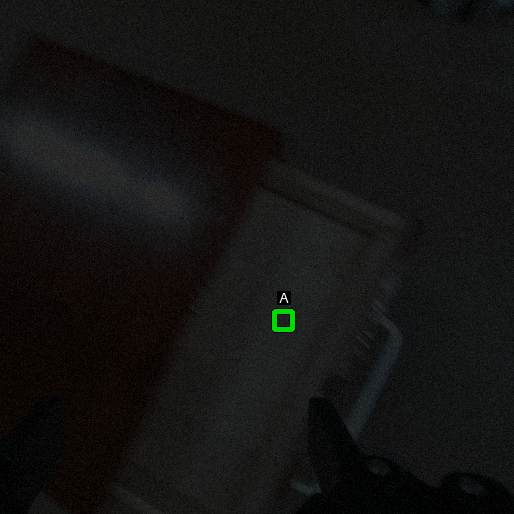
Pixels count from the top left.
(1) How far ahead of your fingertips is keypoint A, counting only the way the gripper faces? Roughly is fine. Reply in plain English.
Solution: Around 24 cm to go.
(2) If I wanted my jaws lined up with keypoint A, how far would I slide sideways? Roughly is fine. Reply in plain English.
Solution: 8 cm to the right, more or less.
